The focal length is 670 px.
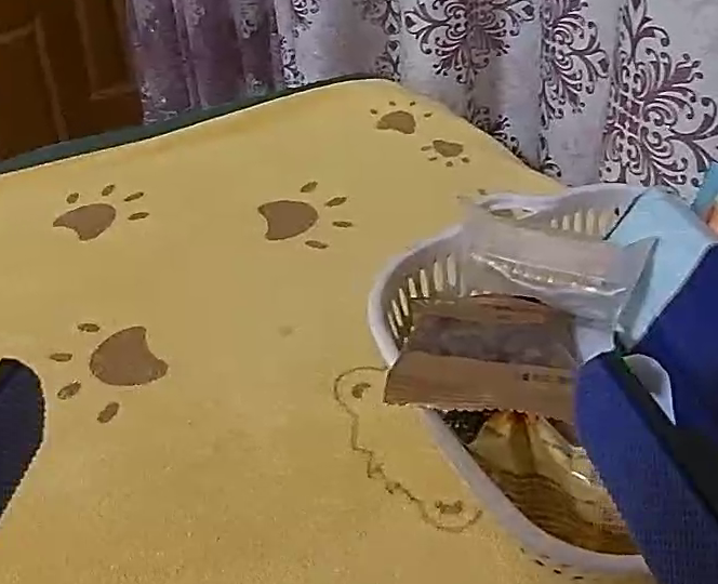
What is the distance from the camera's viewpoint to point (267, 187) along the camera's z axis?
447mm

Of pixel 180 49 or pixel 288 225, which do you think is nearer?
pixel 288 225

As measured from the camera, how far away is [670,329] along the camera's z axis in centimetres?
22.4

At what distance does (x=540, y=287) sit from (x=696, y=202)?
0.077m

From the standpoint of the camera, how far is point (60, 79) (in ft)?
3.995

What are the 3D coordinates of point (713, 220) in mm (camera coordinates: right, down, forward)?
(141, -23, 237)

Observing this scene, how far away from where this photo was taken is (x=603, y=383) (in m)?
0.106

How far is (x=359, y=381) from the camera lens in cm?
31.6

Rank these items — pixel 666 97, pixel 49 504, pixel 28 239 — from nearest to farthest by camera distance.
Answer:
pixel 49 504 < pixel 666 97 < pixel 28 239

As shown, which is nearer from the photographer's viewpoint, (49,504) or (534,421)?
(534,421)

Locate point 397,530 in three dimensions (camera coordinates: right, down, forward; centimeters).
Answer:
(1.6, 9.6, 25.4)

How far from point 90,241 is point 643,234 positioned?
32.6 cm

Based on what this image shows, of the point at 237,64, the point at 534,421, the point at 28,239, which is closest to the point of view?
the point at 534,421

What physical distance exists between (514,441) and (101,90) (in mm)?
1302

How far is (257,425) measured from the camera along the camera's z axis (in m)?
0.296

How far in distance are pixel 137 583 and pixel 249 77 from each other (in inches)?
34.57

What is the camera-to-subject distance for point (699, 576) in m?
0.073

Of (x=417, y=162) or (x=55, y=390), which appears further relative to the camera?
(x=417, y=162)

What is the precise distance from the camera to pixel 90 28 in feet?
3.898

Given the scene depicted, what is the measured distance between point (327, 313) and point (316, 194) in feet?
0.382

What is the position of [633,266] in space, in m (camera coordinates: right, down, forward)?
(0.104, -0.007, 0.238)

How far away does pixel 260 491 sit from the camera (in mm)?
270

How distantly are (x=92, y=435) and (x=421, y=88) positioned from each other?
0.424 meters
